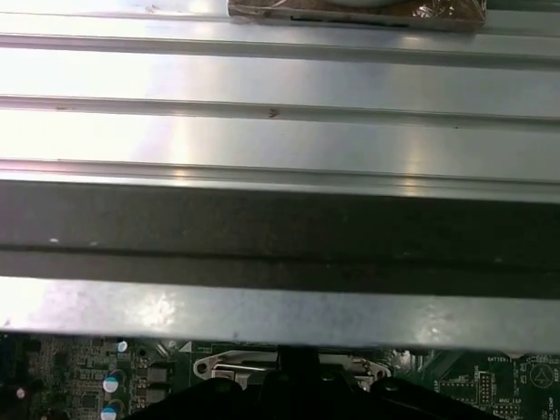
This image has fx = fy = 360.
Tell me how far into the scene pixel (258, 157) sits, measured from the camera. Roughly is fine. Reply in plain English. The camera depth at pixel (258, 157) is 0.22 meters.
For this image, determine the depth of pixel (494, 372). Roughly is fine. Reply in plain English. The picture puts pixel (494, 372) at a depth of 0.19 meters.
Tell me the distance from the viewpoint to pixel (376, 40). Roughly is fine. Reply in plain English. From the viewpoint of this photo, pixel (376, 40) is 0.23 meters away.
Distance of pixel (168, 374) from the lens? Roughly is fine. Reply in plain English. The picture puts pixel (168, 374) at a depth of 0.18 meters.
Which is closest to the camera between pixel (136, 79) and pixel (404, 406)? Reply in plain English. Between pixel (136, 79) and pixel (404, 406), the one closer to the camera is pixel (404, 406).
Under 0.3 meters from the camera, pixel (141, 372)? Answer yes or no. Yes.
Estimate the real-world distance between pixel (258, 157) and pixel (136, 79). Roughly is fine. Reply in plain English. A string stretched from pixel (258, 157) to pixel (136, 79) would measure 0.09 meters.
